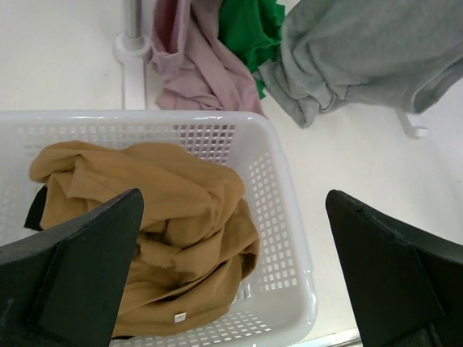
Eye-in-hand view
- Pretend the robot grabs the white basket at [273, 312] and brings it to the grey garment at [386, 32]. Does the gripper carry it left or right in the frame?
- Right.
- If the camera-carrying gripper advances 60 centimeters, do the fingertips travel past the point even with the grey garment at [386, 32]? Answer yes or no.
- Yes.
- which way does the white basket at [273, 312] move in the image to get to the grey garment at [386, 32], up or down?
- Up.
